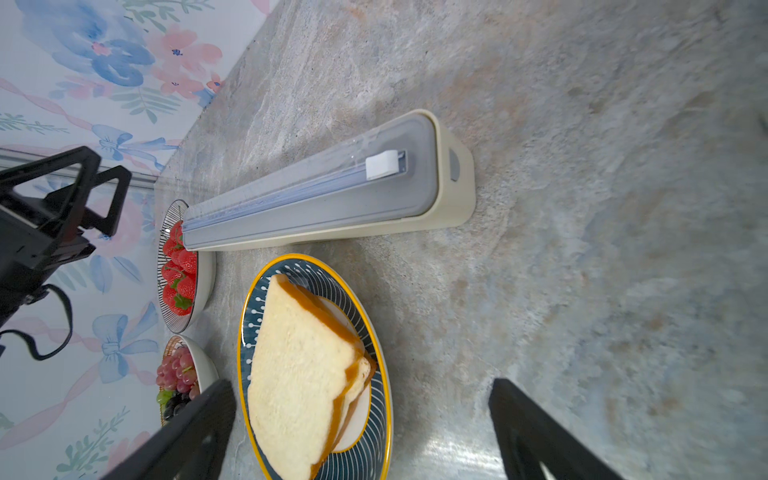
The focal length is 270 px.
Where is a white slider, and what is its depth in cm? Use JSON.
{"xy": [383, 165], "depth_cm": 14.4}
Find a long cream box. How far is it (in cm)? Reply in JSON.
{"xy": [316, 199], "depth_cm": 19.1}
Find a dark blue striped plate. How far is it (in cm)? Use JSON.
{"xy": [377, 432], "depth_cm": 19.2}
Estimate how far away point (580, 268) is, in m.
0.14
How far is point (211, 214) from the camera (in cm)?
30.3
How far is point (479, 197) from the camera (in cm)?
17.8
